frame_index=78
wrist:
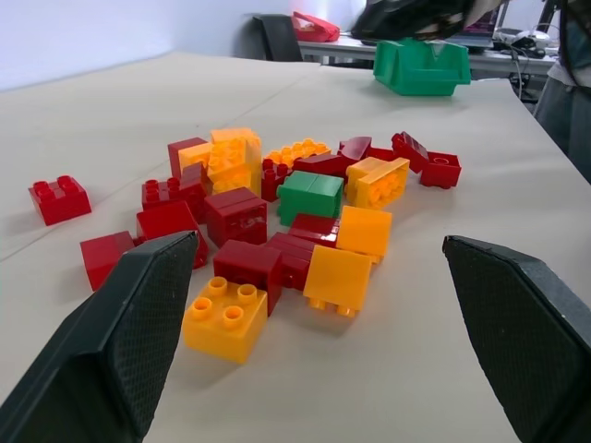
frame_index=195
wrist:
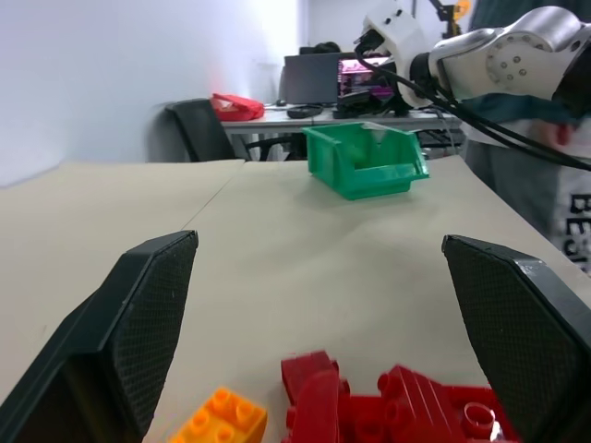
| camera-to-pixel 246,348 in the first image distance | 16.4 centimetres |
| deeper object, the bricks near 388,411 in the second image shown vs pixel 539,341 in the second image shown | the bricks near 388,411 in the second image shown |
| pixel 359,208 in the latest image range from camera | 46.8 centimetres |
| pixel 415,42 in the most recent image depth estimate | 37.0 centimetres |
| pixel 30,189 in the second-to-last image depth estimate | 27.4 centimetres |
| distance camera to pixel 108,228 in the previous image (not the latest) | 26.0 centimetres |
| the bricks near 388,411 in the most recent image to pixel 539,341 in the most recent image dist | 11.1 centimetres |
